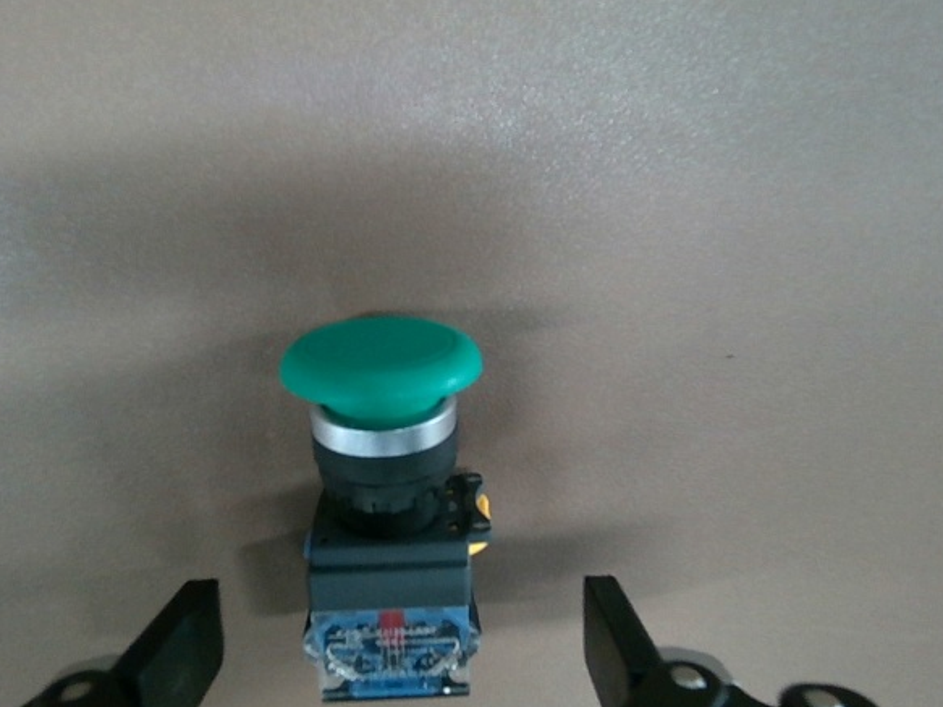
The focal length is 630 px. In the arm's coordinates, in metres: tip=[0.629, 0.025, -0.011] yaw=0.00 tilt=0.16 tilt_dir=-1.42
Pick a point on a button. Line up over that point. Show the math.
Button: pixel (384, 507)
Where the gripper would land: (402, 589)
Gap right in the image: about -0.002 m
Gap up in the image: about 0.041 m
Image right, in the arm's axes = (cos(yaw), sin(yaw)) = (cos(0.00), sin(0.00)) = (1.000, 0.000)
Image up, in the arm's axes = (-sin(yaw), cos(yaw)) = (0.000, 1.000)
Move = gap right * image right + gap up * image up = -0.002 * (1.000, 0.000) + 0.041 * (0.000, 1.000) = (-0.002, 0.041) m
Target = tip + move = (0.629, 0.025) + (-0.002, 0.041) = (0.627, 0.066) m
Length of the move = sqrt((-0.002)^2 + 0.041^2) = 0.041 m
Already lined up (within 0.02 m)? 0.041 >= 0.02, so no
